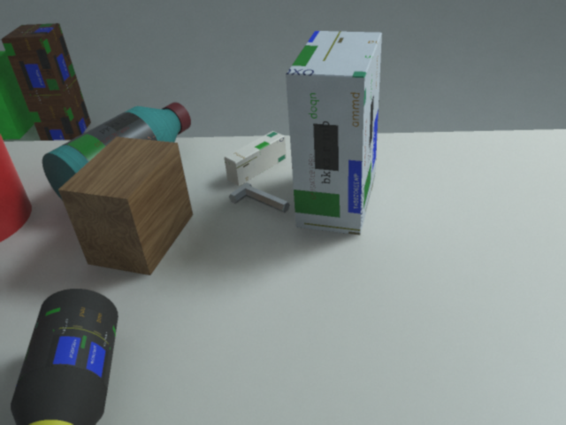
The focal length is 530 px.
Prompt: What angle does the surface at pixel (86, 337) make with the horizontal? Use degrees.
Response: 40 degrees.

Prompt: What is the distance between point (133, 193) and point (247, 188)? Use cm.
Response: 12.5 centimeters.

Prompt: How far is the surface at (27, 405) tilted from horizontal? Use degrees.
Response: 38 degrees.

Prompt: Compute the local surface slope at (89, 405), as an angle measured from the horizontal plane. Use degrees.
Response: 74 degrees.

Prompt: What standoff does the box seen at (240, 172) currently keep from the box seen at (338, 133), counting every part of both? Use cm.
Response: 4.0 centimeters.

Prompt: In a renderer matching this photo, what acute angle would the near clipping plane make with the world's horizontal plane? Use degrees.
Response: 53 degrees.

